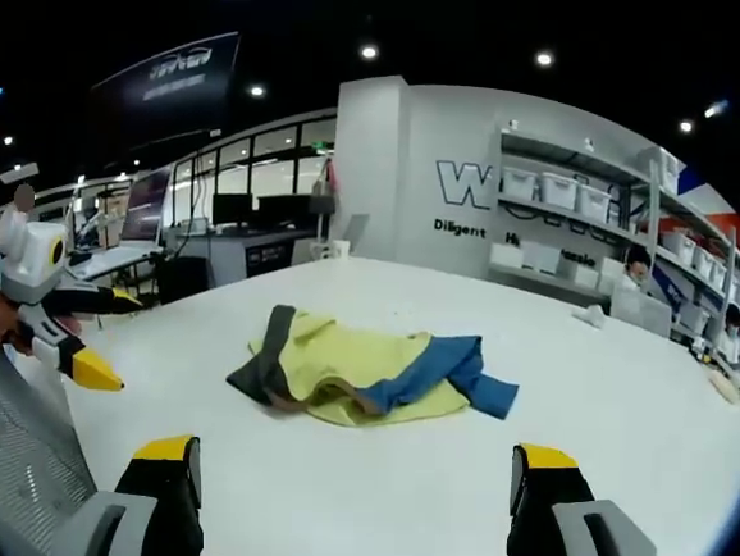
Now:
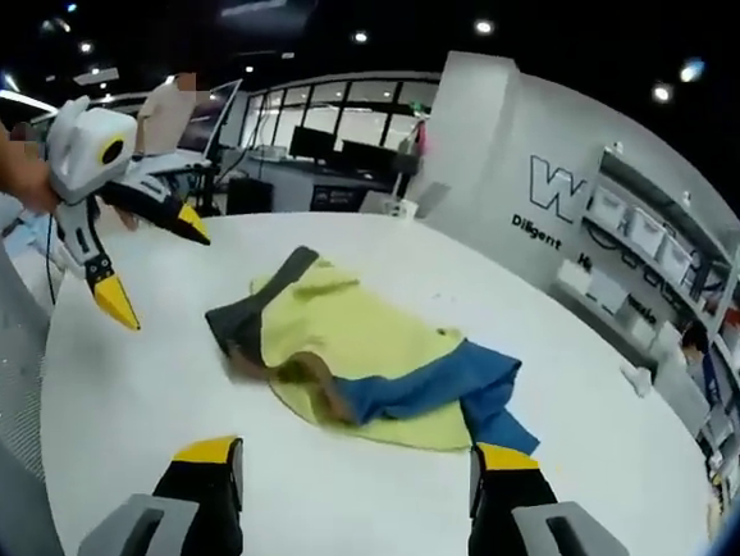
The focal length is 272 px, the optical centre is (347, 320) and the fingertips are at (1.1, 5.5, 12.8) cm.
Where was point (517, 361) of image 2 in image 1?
[478, 337]
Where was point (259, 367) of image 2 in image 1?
[294, 402]
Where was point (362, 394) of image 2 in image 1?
[379, 394]
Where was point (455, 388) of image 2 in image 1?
[439, 371]
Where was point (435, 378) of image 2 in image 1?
[422, 369]
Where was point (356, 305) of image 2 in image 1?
[342, 337]
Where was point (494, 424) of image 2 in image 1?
[478, 385]
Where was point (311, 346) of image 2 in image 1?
[329, 373]
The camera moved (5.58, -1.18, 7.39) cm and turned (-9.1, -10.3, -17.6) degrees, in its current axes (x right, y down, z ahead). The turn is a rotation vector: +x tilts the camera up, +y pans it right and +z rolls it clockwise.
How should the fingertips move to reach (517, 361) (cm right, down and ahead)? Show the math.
In image 1: (478, 337)
Lens distortion: too large to triangulate
Depth: about 28.2 cm
Right of the camera: about 20.8 cm
Down from the camera: about 5.1 cm
Offset = (right, down, depth) - fingertips = (20.8, 5.1, 28.2) - (1.1, 5.5, 12.8) = (19.7, -0.4, 15.4) cm
Would closing now pinch that exact spot? no
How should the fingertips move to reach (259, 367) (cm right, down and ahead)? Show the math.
In image 1: (294, 402)
Lens distortion: small
Without the rotation = (294, 402) rotated by (9.1, 10.3, 17.6) degrees = (329, 344)
Disparity in x = 329 - 259 = 70 px
Pixels from centre = 329 - 347 = -18 px
Depth = (focal length * move right - pixels from centre * move ahead) / disparity = (272 * 5.58 - (-18) * 7.39) / 70 = (1517.76 - (-133.02)) / 70 = 1650.78 / 70 = 23.6 cm
Right of the camera: about -8.1 cm
Down from the camera: about 4.3 cm
Offset = (right, down, depth) - fingertips = (-8.1, 4.3, 23.6) - (1.1, 5.5, 12.8) = (-9.2, -1.2, 10.8) cm
Would closing now pinch that exact spot? no
